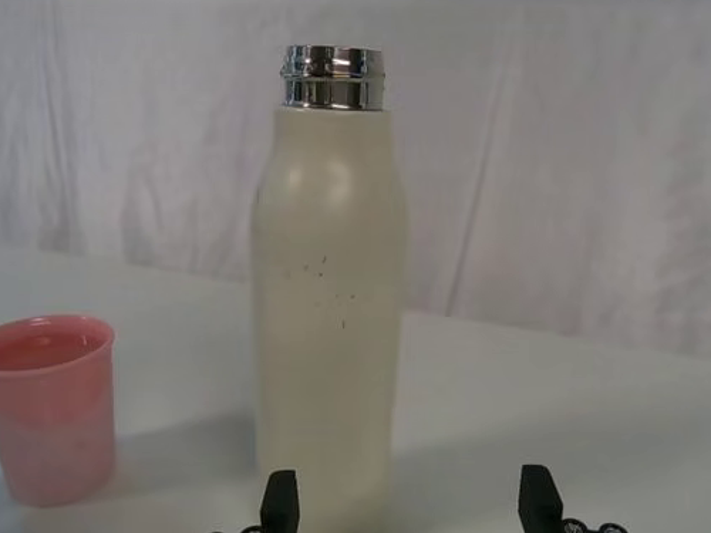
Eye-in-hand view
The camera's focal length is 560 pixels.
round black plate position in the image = can't see any round black plate
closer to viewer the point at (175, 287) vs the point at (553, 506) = point at (553, 506)
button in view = no
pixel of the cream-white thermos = (327, 316)
